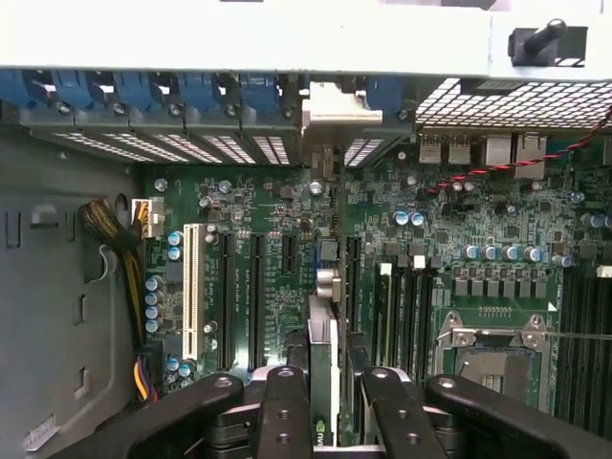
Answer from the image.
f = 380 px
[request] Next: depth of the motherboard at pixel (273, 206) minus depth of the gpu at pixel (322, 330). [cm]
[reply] 10
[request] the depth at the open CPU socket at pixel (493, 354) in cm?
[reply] 25
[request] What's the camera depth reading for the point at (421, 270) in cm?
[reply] 23
